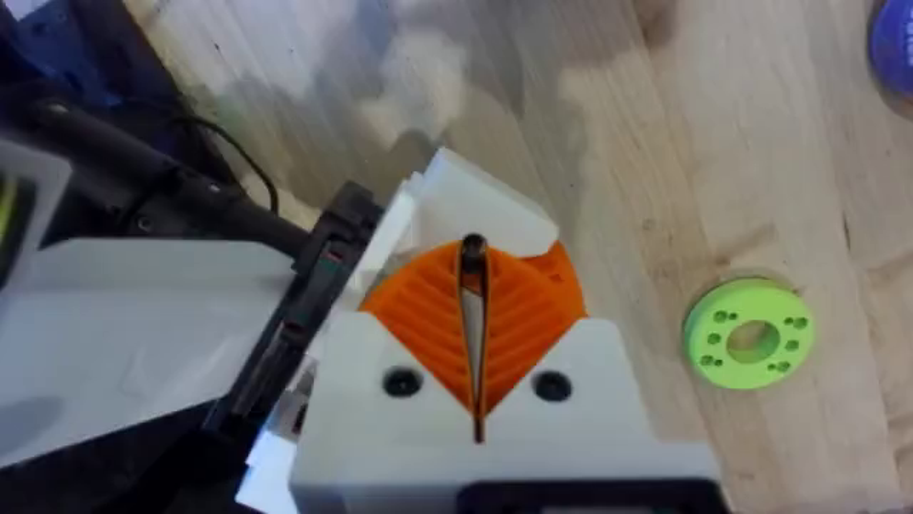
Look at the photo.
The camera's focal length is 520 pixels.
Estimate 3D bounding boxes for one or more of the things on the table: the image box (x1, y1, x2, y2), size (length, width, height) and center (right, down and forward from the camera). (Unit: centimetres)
1. green plastic ring: [683, 278, 815, 390]; [9.1, 8.7, 2.1]; [21.6, 5.5, 39.2] cm

